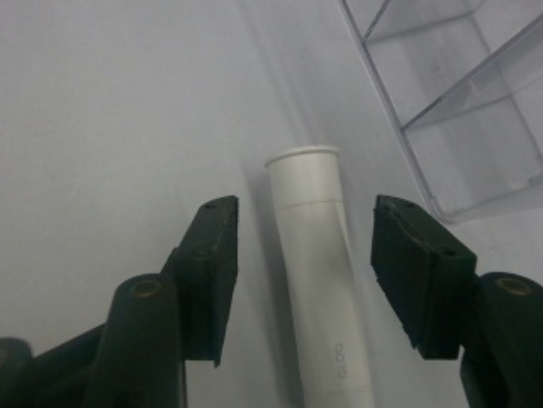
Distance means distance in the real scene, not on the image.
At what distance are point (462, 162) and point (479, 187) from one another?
0.012 meters

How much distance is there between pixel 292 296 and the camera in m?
0.121

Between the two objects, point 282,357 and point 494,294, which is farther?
point 282,357

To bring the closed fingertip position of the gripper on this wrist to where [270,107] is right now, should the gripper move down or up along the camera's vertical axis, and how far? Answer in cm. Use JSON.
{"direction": "up", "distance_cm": 4.5}

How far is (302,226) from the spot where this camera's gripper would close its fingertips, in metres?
0.006

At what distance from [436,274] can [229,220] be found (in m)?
0.046

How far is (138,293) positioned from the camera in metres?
0.065

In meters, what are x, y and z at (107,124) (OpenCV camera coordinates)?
(-0.062, -0.030, 0.140)

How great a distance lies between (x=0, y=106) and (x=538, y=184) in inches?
8.47

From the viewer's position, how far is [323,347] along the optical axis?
0.114 meters

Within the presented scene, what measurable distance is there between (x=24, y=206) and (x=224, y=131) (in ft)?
0.252

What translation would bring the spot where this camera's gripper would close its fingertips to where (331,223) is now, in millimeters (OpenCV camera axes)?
(10, 0, 5)

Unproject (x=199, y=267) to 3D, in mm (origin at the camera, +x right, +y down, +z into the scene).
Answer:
(-14, 12, 70)

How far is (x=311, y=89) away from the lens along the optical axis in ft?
0.496

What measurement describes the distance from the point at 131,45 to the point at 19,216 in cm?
7.8

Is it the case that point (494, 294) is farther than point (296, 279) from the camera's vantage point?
No

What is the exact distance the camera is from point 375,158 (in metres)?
0.148

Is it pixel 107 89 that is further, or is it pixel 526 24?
pixel 526 24

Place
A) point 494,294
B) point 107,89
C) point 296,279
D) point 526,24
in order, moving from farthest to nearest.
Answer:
point 526,24, point 107,89, point 296,279, point 494,294

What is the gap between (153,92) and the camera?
14.4 centimetres

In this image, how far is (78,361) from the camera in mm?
58

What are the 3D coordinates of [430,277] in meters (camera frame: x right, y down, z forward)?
(0.028, 0.013, 0.066)

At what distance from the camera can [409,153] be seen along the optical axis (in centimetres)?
15.0

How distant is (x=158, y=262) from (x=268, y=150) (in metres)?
0.059

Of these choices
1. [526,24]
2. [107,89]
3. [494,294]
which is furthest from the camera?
[526,24]

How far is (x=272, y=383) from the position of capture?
129 mm

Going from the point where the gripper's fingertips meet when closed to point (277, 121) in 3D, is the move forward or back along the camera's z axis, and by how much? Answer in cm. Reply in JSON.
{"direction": "forward", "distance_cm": 3.4}
